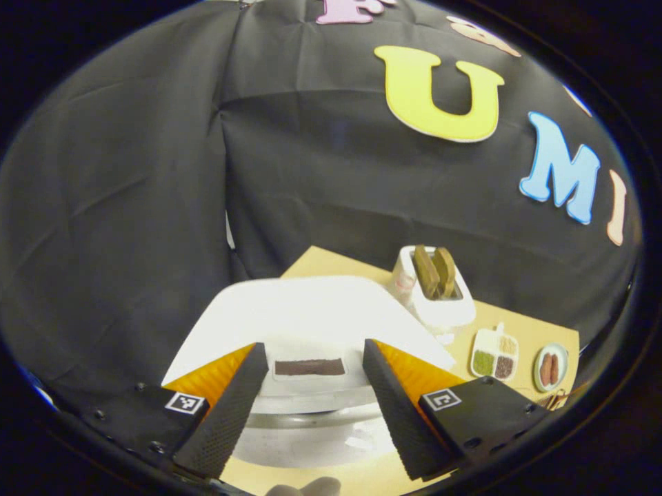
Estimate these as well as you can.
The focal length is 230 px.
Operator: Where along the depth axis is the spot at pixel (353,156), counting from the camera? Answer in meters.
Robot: Its depth is about 0.568 meters.
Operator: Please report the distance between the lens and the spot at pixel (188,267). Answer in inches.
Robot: Estimated at 27.6 inches.
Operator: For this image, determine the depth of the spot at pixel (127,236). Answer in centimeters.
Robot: Approximately 45.1 centimeters.
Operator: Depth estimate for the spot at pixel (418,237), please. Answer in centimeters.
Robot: About 65.2 centimeters from the camera.
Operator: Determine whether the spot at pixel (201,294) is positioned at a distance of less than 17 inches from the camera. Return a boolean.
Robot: False
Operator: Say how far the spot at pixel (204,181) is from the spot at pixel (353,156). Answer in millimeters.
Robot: About 504 millimeters apart.
